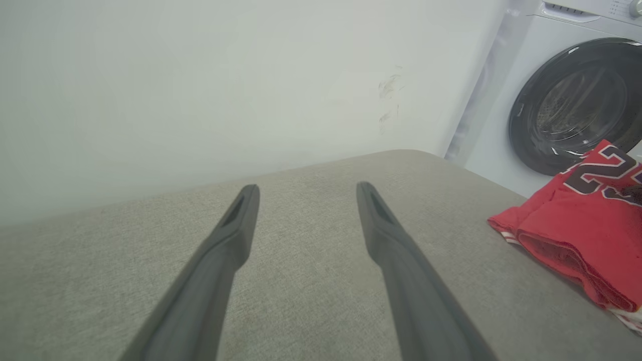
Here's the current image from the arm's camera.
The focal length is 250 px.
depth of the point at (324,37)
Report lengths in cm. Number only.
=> 54.1
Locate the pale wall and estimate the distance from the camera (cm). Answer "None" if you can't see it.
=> (200,75), 43.4 centimetres
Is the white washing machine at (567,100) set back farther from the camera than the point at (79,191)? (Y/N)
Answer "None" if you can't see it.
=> Y.
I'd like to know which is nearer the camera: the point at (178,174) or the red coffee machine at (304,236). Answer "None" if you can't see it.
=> None
